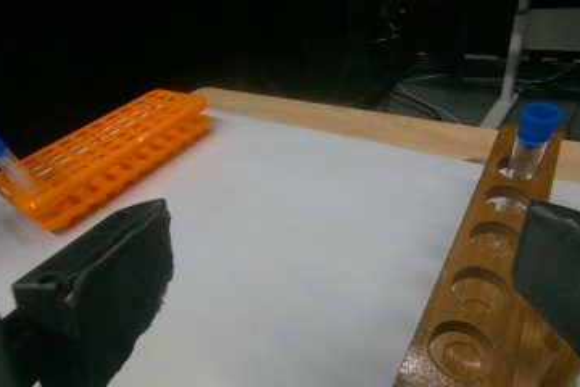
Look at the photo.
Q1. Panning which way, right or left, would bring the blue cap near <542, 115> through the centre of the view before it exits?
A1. right

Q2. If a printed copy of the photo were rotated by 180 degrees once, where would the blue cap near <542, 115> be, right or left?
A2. left

